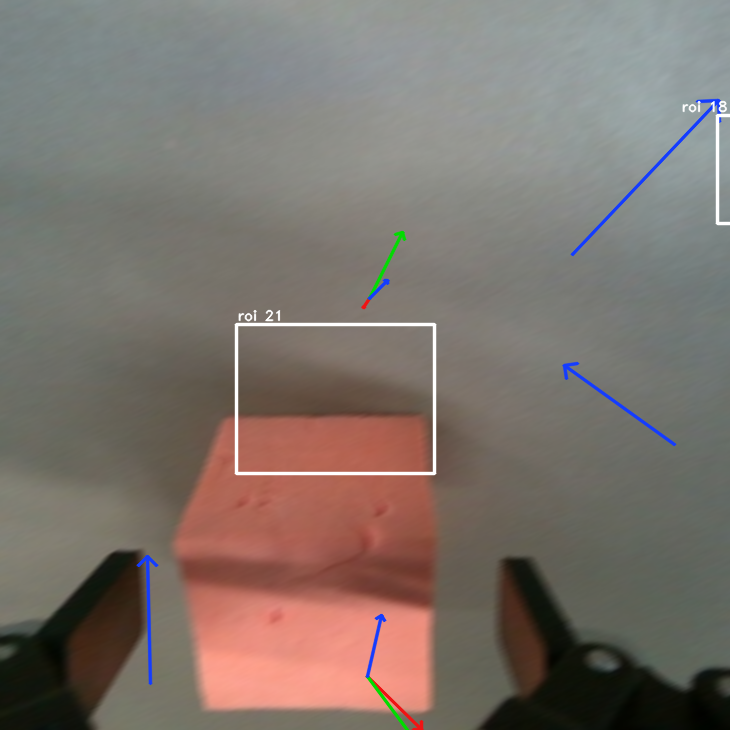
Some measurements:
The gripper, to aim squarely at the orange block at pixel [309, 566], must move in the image up.
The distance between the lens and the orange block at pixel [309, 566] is 0.133 m.
